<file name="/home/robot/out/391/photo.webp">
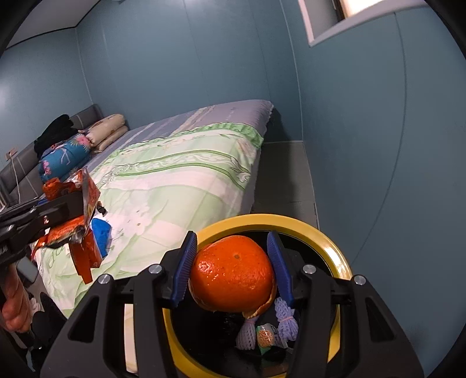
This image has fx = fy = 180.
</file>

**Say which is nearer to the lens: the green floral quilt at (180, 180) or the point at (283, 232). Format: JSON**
{"estimate": "point at (283, 232)"}

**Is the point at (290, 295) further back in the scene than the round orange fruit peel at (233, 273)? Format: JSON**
{"estimate": false}

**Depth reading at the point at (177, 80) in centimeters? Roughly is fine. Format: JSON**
{"estimate_cm": 153}

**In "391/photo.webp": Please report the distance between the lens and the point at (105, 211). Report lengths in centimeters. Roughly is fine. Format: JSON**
{"estimate_cm": 49}

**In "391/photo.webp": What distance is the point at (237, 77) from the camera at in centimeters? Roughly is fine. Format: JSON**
{"estimate_cm": 142}

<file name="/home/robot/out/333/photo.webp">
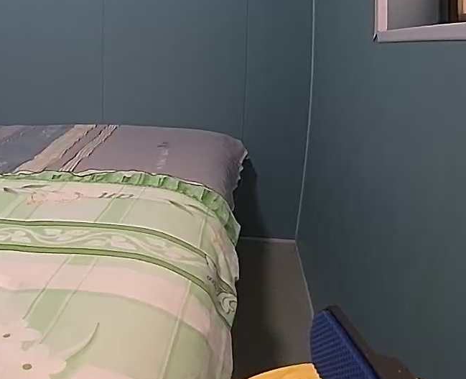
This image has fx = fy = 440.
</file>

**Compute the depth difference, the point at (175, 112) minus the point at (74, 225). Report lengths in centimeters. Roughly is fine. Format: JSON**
{"estimate_cm": 113}

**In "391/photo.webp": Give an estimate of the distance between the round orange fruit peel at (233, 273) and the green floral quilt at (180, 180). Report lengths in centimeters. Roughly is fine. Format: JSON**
{"estimate_cm": 42}

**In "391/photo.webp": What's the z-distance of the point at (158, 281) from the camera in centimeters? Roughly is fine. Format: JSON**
{"estimate_cm": 7}

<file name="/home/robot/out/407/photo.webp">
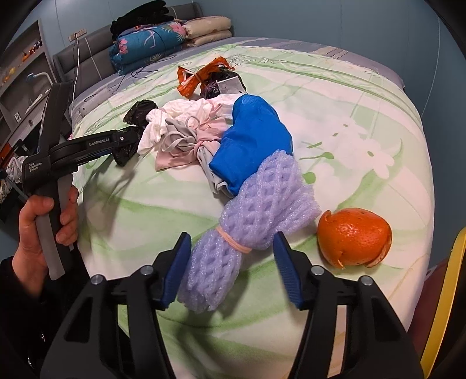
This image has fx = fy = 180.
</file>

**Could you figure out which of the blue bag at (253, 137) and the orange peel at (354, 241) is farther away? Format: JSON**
{"estimate": "blue bag"}

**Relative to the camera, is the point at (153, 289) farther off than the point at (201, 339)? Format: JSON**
{"estimate": false}

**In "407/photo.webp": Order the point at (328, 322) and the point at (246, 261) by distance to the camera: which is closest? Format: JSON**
{"estimate": "point at (328, 322)"}

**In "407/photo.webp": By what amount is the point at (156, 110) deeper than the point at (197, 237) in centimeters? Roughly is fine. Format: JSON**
{"estimate_cm": 9}

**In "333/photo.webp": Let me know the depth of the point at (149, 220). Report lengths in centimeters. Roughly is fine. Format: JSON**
{"estimate_cm": 71}

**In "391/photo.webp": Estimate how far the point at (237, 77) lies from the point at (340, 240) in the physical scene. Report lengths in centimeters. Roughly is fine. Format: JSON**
{"estimate_cm": 154}

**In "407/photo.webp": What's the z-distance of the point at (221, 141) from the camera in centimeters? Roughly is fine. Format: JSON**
{"estimate_cm": 18}

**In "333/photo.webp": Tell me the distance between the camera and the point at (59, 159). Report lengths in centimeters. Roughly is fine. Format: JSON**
{"estimate_cm": 126}

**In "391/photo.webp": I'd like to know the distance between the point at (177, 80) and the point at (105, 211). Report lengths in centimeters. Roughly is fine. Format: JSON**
{"estimate_cm": 158}

